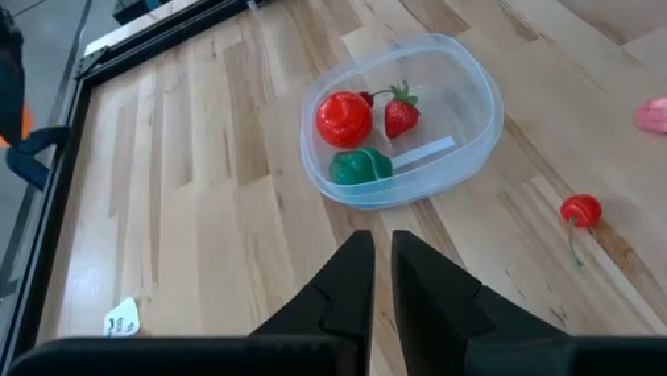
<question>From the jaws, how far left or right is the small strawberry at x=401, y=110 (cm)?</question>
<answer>Right by 3.6 cm</answer>
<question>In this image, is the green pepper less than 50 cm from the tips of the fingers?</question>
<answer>Yep</answer>
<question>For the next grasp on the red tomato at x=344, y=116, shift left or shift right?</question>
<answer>Left</answer>
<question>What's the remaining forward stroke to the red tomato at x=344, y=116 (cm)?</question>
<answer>Approximately 29.5 cm</answer>
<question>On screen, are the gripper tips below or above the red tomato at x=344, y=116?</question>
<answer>Below</answer>
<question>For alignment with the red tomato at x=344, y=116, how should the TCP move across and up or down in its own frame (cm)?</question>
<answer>Left by 1.6 cm, down by 2.7 cm</answer>
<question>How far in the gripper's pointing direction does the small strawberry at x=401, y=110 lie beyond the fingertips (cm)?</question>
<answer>Approximately 29.6 cm</answer>
